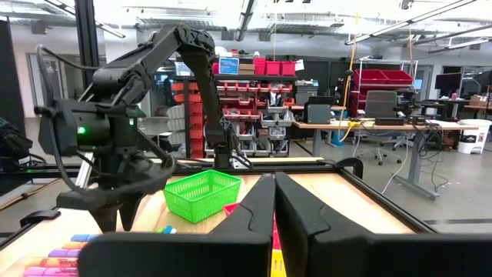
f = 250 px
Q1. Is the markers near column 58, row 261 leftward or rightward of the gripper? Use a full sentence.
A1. Horizontally, the markers near column 58, row 261 is offset from the gripper to the left.

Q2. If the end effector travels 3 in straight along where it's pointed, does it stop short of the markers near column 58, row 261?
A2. Yes.

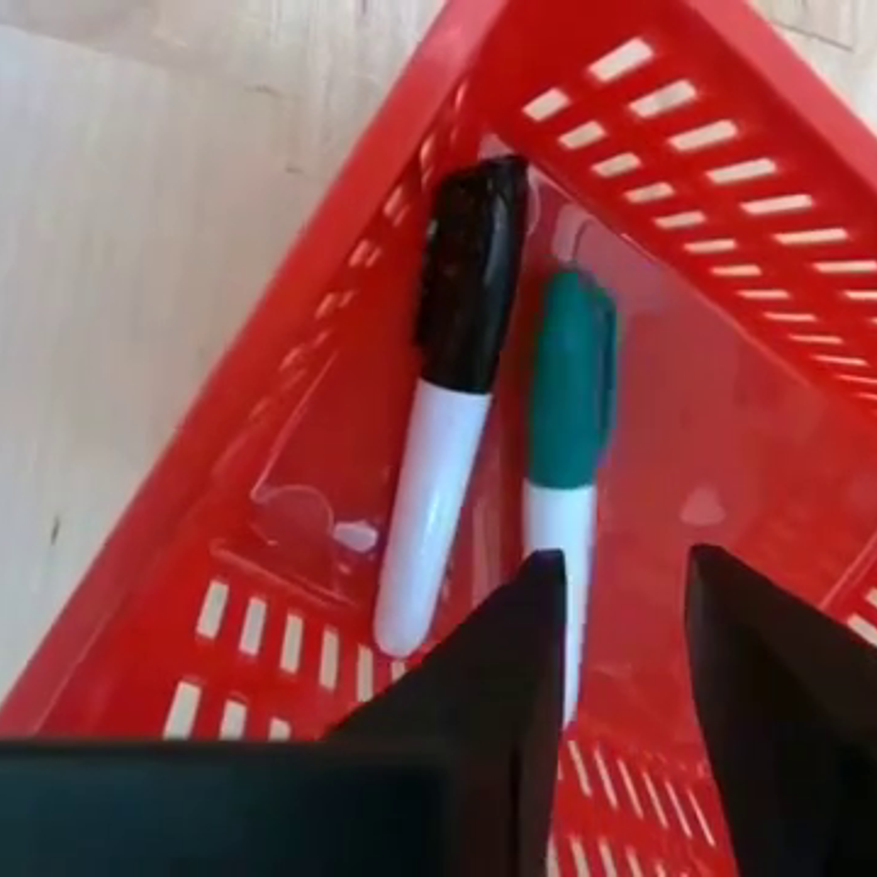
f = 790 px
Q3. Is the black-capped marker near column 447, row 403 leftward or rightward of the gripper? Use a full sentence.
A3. Horizontally, the black-capped marker near column 447, row 403 is offset from the gripper to the left.

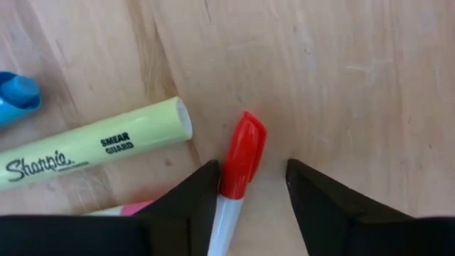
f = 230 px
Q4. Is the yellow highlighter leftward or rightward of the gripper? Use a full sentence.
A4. Horizontally, the yellow highlighter is offset from the gripper to the left.

